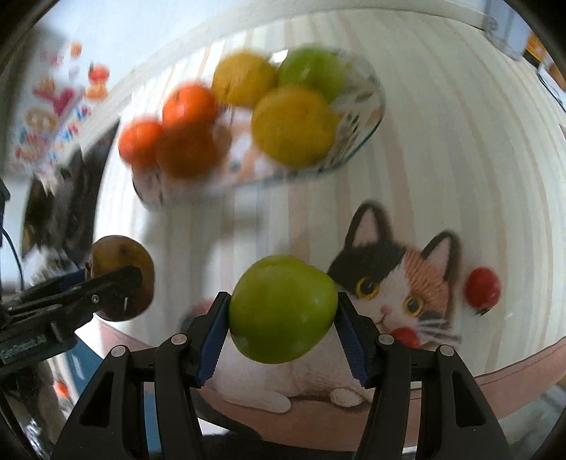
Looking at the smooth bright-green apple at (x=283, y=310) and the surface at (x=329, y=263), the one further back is the surface at (x=329, y=263).
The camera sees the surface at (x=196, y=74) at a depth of 24.7 centimetres.
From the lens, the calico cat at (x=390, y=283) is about 14.1 centimetres away.
